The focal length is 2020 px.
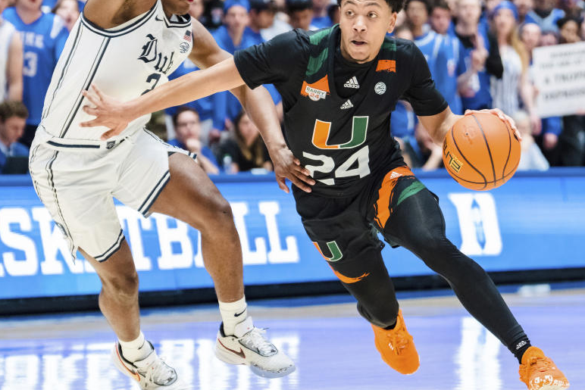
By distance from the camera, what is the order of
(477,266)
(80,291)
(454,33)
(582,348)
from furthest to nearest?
(454,33) > (80,291) > (582,348) > (477,266)

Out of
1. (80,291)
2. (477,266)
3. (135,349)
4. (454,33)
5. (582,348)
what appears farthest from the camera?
(454,33)

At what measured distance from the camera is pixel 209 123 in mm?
20891

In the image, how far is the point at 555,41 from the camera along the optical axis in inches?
1012

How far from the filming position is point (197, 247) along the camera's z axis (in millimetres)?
19210

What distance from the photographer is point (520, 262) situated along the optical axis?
2199 cm

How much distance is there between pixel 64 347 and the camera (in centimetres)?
1482

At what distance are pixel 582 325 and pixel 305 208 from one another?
5.65 metres

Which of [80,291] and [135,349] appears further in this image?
[80,291]

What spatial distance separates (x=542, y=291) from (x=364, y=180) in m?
11.3

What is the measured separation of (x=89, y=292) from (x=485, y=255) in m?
5.13

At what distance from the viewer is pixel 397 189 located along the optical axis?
10295mm

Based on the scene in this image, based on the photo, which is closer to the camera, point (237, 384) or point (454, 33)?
point (237, 384)

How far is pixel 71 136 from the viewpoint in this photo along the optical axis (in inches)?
423

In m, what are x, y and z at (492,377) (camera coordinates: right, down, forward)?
(1.14, 1.04, 11.56)

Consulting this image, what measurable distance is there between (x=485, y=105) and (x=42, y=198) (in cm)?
1315

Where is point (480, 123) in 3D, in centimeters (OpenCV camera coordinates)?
(94, -36, 1010)

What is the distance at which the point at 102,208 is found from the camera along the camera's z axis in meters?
11.0

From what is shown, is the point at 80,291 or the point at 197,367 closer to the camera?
the point at 197,367

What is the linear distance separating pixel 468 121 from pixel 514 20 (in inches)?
589

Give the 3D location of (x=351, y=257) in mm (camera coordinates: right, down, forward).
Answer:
(322, 341, 11071)

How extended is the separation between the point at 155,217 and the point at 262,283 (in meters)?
1.46

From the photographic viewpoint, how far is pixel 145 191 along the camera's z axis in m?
11.0
